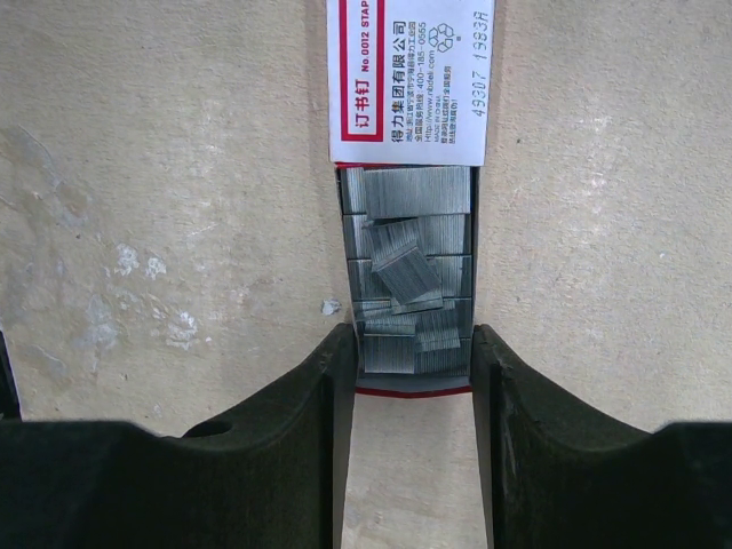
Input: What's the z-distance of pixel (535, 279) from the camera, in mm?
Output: 146
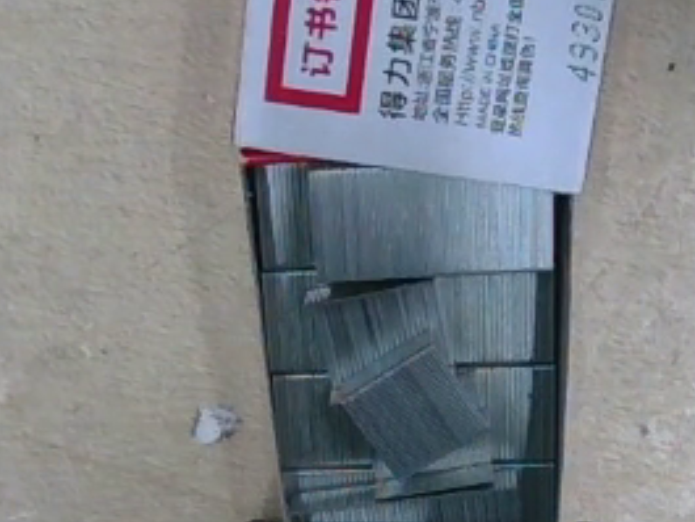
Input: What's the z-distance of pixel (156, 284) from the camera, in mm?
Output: 143
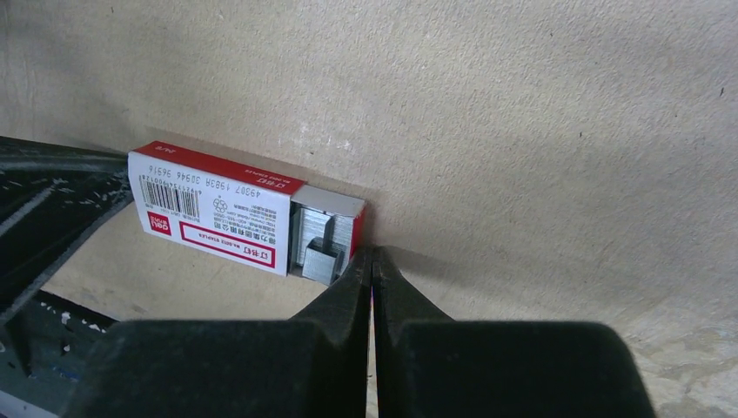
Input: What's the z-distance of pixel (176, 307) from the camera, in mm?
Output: 207
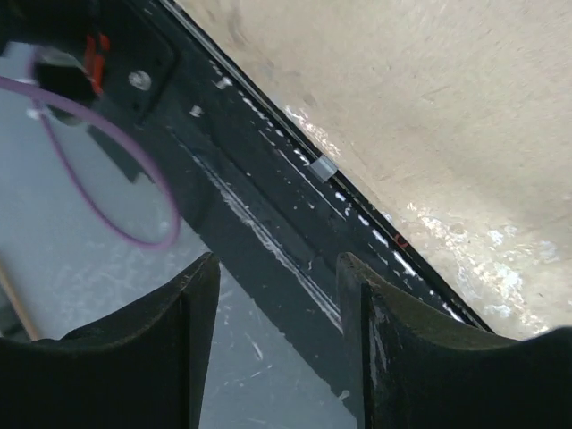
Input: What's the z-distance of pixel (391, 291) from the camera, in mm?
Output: 104
